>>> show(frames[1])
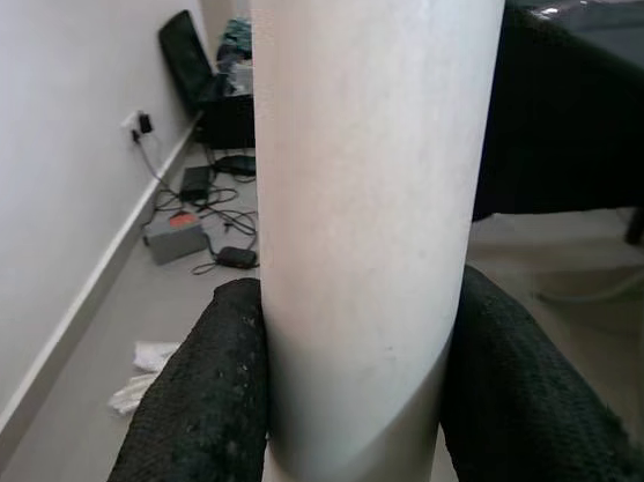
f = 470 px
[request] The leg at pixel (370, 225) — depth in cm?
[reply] ~6.2 centimetres
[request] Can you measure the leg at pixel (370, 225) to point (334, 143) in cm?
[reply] ~1.2 centimetres
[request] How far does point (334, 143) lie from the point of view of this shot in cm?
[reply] ~6.0 centimetres
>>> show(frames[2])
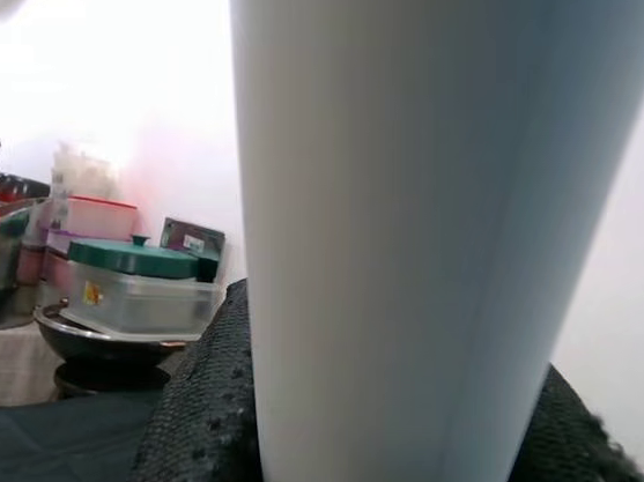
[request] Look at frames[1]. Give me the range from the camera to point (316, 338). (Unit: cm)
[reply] ~6.9 centimetres
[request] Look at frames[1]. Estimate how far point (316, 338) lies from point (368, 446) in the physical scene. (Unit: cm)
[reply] ~2.0 centimetres
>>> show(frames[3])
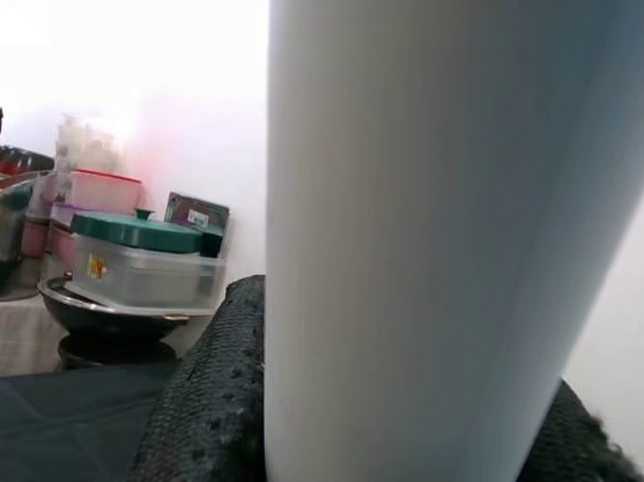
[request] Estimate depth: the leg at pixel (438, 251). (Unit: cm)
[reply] ~5.5 centimetres
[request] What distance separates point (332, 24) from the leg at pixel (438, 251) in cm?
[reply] ~2.8 centimetres
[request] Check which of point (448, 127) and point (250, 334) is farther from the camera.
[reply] point (250, 334)
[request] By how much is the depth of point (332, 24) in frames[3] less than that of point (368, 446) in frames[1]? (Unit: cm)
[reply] 2.1 centimetres
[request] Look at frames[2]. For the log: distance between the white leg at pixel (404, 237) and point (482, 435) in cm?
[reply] ~3.2 centimetres
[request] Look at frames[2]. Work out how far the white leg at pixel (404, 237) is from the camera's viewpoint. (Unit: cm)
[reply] ~5.5 centimetres
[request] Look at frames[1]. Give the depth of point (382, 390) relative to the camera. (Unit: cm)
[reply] ~7.0 centimetres
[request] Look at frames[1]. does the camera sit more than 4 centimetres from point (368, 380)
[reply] yep
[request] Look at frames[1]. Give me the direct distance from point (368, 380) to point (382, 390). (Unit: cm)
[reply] ~0.3 centimetres
